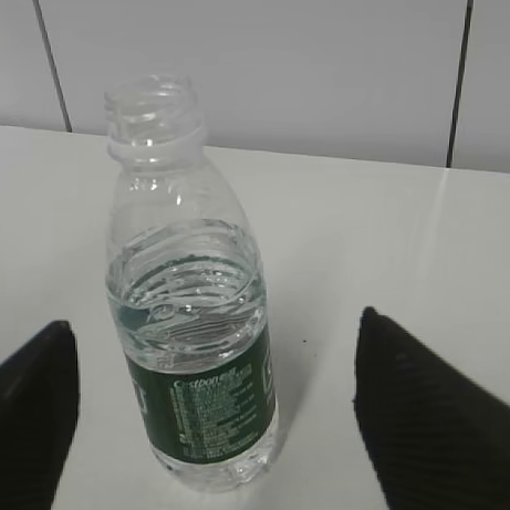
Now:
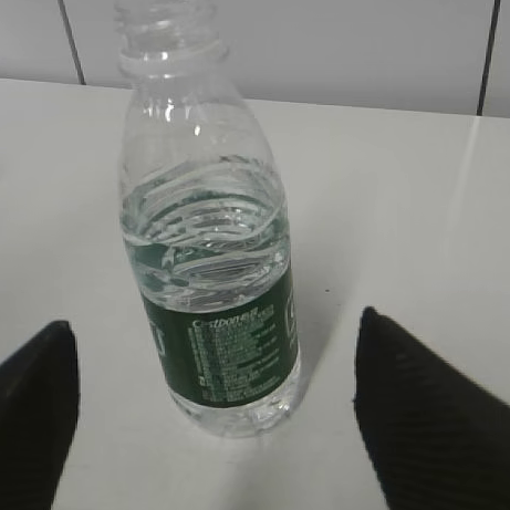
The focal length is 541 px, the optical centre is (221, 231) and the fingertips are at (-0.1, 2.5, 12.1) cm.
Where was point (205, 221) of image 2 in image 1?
[187, 283]
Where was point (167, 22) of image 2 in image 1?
[153, 115]
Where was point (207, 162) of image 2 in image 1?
[188, 227]
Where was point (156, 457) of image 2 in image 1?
out of view
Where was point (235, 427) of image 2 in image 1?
[215, 482]
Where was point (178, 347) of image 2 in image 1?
[160, 406]
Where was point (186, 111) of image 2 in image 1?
[169, 187]
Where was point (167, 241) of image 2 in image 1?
[150, 304]
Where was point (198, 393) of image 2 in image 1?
[179, 449]
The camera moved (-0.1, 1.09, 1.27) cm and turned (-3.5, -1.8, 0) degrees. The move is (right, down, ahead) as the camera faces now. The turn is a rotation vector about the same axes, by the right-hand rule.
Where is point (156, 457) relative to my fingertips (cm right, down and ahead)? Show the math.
Match in image 1: out of view, so can't triangulate
Estimated depth ~ 23.4 cm
Right of the camera = (x - centre x) * depth / focal length = (156 - 221) * 23.4 / 541 = -2.8 cm
Down from the camera = (y - centre y) * depth / focal length = (457 - 231) * 23.4 / 541 = 9.8 cm
From the fingertips = (right, down, depth) - fingertips = (-2.8, 9.8, 23.4) - (-0.1, 2.5, 12.1) = (-2.7, 7.3, 11.3) cm
Between the fingers? no
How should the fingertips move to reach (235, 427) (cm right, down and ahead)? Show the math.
Match in image 1: (215, 482)
Lens distortion: small, but the point shifts too little to triangulate reliably
Estimated depth ~ 22.8 cm
Right of the camera = (x - centre x) * depth / focal length = (235 - 221) * 22.8 / 541 = 0.6 cm
Down from the camera = (y - centre y) * depth / focal length = (427 - 231) * 22.8 / 541 = 8.3 cm
From the fingertips = (right, down, depth) - fingertips = (0.6, 8.3, 22.8) - (-0.1, 2.5, 12.1) = (0.7, 5.8, 10.7) cm
Between the fingers? no
